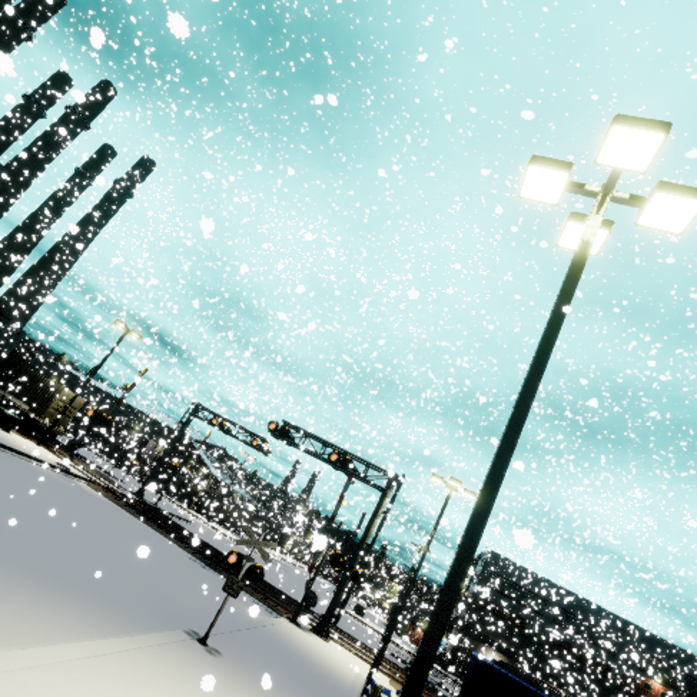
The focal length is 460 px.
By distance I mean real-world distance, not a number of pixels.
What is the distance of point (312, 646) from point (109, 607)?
11.3m

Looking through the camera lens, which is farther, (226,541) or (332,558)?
(226,541)

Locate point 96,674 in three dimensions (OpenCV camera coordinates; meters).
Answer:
(-3.77, 4.87, 6.36)

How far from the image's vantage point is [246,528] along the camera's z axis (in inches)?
461

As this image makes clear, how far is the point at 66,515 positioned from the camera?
15968 mm

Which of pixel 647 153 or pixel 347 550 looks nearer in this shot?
pixel 647 153

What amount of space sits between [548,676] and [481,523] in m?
63.1

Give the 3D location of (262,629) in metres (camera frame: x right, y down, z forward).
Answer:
(-3.16, 10.13, 15.99)

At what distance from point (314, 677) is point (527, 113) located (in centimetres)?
1564

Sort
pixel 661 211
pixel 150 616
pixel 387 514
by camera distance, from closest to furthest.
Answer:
pixel 661 211 < pixel 150 616 < pixel 387 514

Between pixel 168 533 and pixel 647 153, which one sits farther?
pixel 168 533

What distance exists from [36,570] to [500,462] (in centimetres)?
1021

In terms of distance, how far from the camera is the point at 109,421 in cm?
2719

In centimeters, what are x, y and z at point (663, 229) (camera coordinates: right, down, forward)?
(479, -181, 761)

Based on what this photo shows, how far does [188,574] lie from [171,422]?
179ft

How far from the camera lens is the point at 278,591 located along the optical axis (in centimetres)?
2999

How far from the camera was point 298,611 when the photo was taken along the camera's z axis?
21168mm

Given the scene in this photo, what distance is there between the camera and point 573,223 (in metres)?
8.23

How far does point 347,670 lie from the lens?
1790 centimetres

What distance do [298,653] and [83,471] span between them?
71.6ft

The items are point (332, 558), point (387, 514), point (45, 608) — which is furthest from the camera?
point (387, 514)

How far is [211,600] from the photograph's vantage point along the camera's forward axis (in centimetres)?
1685

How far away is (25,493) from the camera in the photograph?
1554cm
